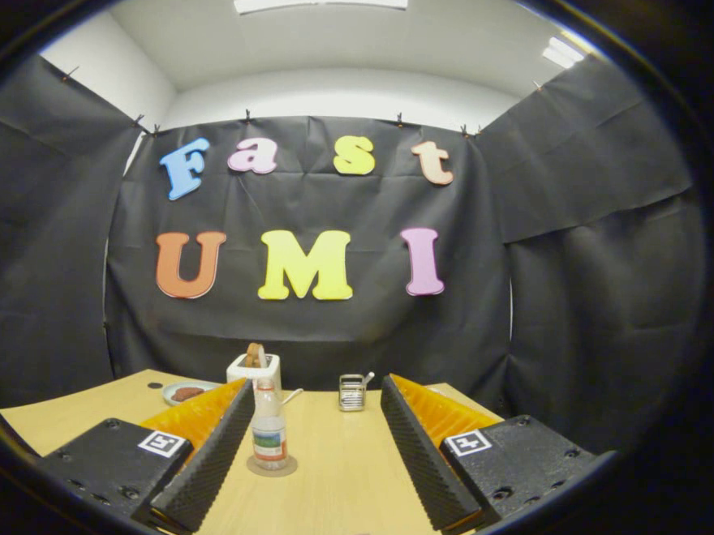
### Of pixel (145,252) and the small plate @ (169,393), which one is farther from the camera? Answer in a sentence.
Of the small plate @ (169,393) and pixel (145,252), the one farther from the camera is pixel (145,252).

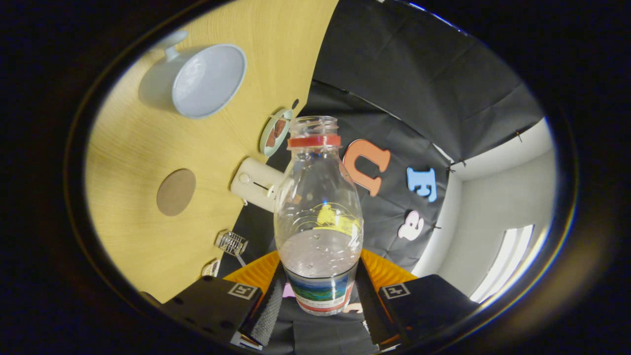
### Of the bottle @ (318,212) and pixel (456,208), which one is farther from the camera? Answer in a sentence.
Of pixel (456,208) and the bottle @ (318,212), the one farther from the camera is pixel (456,208).

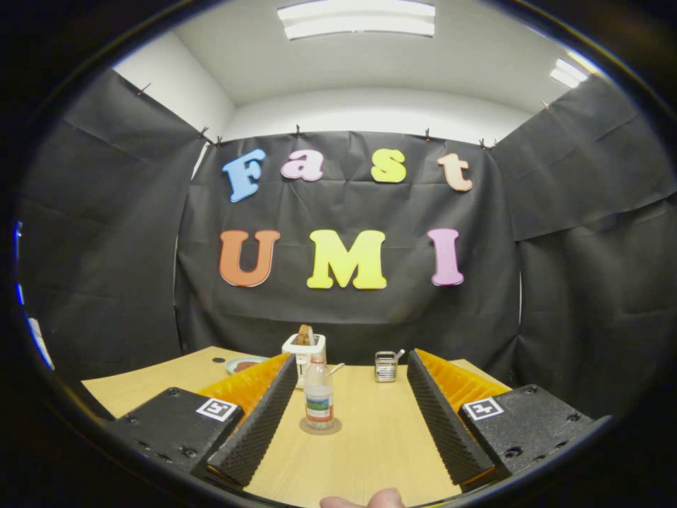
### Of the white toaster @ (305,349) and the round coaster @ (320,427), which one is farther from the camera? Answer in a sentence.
Of the round coaster @ (320,427) and the white toaster @ (305,349), the one farther from the camera is the white toaster.

